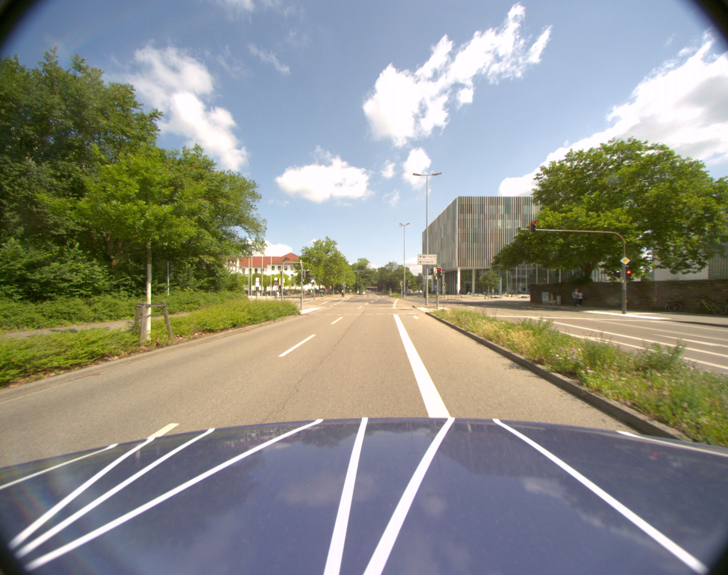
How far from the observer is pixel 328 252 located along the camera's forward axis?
53.1m

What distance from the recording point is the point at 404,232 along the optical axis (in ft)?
163

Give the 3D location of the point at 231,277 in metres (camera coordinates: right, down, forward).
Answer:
(-12.20, -1.17, 23.26)

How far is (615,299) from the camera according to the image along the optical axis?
2234cm

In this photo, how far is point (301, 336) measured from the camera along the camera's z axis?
30.6 feet

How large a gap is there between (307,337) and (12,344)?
20.4 ft

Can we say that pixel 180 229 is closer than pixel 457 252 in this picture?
Yes

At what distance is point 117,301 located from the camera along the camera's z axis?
12899mm

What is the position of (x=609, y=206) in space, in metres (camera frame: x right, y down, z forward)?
(19.18, -6.60, 20.14)

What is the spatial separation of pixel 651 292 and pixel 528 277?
5275cm

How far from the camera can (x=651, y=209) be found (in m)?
20.9

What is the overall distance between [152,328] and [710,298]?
29.8 meters

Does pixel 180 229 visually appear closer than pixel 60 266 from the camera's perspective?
Yes

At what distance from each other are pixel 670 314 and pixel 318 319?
23687mm

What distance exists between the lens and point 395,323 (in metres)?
12.0

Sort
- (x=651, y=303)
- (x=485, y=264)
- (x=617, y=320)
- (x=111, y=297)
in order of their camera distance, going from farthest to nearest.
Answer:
(x=485, y=264) → (x=651, y=303) → (x=617, y=320) → (x=111, y=297)

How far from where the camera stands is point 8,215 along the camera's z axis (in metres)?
8.89

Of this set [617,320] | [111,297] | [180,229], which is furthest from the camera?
[617,320]

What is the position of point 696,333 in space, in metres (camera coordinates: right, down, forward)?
(13.39, 1.75, 10.33)

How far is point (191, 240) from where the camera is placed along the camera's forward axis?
23.2 feet

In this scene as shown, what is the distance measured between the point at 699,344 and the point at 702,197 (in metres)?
21.5

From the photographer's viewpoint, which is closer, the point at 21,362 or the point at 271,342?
the point at 21,362

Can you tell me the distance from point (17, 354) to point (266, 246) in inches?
1224
